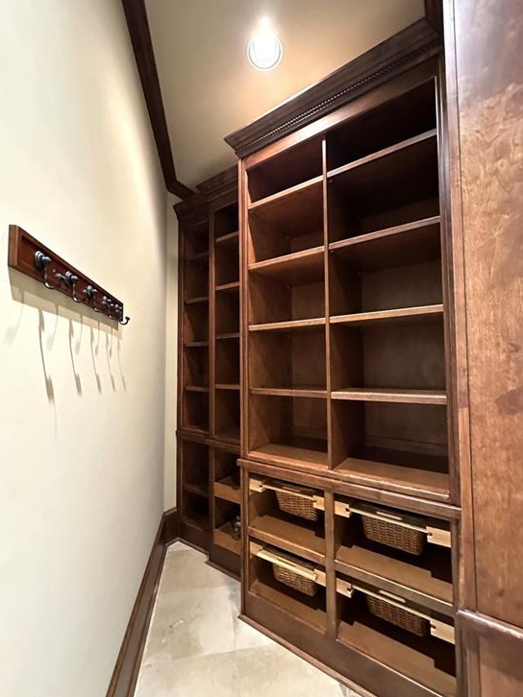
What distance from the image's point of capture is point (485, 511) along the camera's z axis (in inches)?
20.2

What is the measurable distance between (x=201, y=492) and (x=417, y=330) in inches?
69.2

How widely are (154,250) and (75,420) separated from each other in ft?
4.37

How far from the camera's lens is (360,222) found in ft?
5.45

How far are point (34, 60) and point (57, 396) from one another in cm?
74

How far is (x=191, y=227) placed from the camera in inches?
88.4

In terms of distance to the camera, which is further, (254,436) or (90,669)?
(254,436)

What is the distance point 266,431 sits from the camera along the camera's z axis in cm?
164

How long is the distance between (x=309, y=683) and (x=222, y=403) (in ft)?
4.50

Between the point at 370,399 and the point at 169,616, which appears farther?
the point at 169,616

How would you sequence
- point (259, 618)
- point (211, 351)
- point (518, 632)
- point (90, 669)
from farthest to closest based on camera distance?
point (211, 351) > point (259, 618) > point (90, 669) > point (518, 632)

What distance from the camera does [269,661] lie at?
1276mm

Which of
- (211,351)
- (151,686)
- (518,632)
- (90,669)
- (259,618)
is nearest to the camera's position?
(518,632)

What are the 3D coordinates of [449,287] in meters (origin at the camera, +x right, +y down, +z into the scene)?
(0.63, -0.21, 1.02)

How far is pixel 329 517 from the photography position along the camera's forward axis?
126cm

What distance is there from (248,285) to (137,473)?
109 centimetres

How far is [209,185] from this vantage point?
2.01 m

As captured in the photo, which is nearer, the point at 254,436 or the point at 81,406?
the point at 81,406

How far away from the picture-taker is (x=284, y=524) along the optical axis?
151 cm

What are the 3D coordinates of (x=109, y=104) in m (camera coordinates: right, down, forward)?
(-0.57, -0.91, 1.12)

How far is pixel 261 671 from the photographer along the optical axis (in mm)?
1234

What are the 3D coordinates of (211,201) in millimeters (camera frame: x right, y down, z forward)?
(-348, -1009, 2058)

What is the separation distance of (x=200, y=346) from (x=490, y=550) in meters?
1.94
